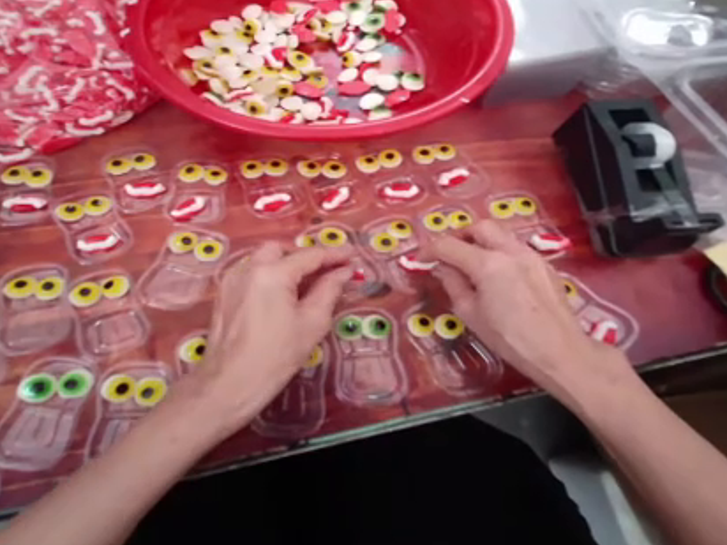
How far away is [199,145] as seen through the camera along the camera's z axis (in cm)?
45.6

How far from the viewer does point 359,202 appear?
0.446 meters

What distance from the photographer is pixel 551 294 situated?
1.149 ft

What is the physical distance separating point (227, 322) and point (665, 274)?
0.342 m

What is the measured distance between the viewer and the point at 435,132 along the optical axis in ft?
1.566

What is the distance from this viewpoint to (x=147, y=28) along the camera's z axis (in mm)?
381

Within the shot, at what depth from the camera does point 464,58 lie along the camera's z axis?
0.444 metres

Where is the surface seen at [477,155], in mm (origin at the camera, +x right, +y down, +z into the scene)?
(100, -135, 470)

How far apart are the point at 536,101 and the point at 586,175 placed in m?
0.123

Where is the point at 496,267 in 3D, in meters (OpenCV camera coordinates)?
(0.078, -0.006, 0.338)

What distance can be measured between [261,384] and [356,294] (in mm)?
128

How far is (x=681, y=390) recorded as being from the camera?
63.0 cm

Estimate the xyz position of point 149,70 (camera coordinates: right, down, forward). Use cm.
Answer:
(-16.3, -20.0, 37.9)

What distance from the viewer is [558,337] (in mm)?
339

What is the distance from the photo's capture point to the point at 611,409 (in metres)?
0.326
